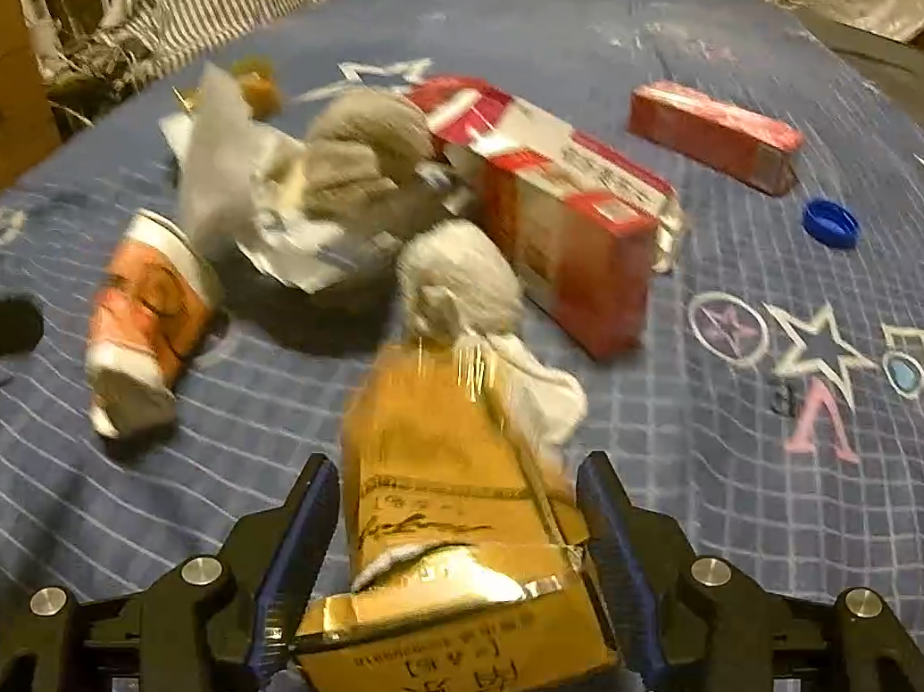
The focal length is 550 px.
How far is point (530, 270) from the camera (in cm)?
22.3
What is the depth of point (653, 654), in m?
0.061
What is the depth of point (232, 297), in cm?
24.2
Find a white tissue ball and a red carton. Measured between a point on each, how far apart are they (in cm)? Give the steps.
White tissue ball: at (455, 277), depth ~ 20.1 cm
Red carton: at (753, 149), depth ~ 31.2 cm
Offset in the image plane ~ 22.1 cm
Depth offset = 31.2 - 20.1 = 11.1 cm
Straight-line distance = sqrt(offset in the image plane**2 + depth offset**2) = sqrt(22.1**2 + 11.1**2) = 24.7 cm
